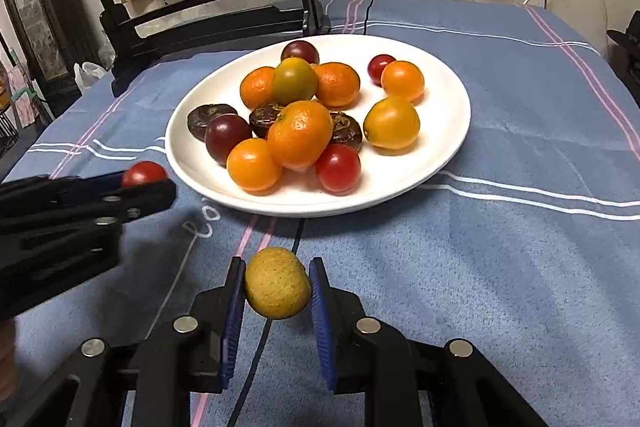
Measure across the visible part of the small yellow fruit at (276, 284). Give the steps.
True size ≈ 2.8 cm
Endpoints: (267, 247), (285, 319)
Apparent size = √((285 - 267)² + (319 - 247)²) = 74 px
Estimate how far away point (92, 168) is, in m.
0.314
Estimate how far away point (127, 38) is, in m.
0.470
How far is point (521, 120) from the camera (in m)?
0.213
